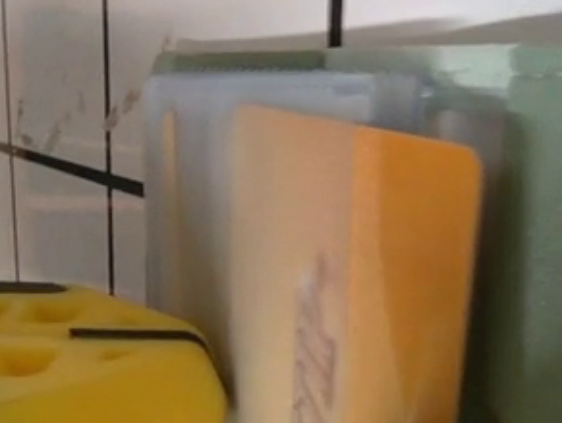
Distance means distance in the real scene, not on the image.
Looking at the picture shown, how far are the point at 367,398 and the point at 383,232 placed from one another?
23 millimetres

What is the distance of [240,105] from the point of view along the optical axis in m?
0.12

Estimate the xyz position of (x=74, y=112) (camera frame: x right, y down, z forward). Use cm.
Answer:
(-5.9, -2.8, 22.8)

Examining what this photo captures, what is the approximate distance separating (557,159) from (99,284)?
16.5 centimetres

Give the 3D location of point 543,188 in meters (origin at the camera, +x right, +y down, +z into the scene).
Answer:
(0.029, -0.003, 0.083)

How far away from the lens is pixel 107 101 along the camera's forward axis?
207 millimetres

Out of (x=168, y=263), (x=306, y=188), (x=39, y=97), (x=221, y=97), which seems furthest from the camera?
(x=39, y=97)

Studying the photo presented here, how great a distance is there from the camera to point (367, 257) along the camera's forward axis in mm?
93

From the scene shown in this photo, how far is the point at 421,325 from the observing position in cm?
8.9

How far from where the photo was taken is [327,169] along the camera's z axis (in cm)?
10.0

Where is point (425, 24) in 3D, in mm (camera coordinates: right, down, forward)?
(20, -25, 103)

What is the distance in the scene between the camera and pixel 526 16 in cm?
8.9

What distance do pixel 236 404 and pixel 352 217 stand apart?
0.05 m

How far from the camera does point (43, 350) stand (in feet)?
0.38

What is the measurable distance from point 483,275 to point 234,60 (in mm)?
74

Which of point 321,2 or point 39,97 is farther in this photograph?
point 39,97

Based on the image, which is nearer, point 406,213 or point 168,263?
point 406,213

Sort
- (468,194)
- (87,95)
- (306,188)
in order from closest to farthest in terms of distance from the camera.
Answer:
(468,194)
(306,188)
(87,95)

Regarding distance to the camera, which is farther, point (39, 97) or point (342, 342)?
point (39, 97)

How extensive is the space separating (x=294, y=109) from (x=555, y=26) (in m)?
0.04

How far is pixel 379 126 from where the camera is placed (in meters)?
0.10

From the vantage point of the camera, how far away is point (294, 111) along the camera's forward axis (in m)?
0.11
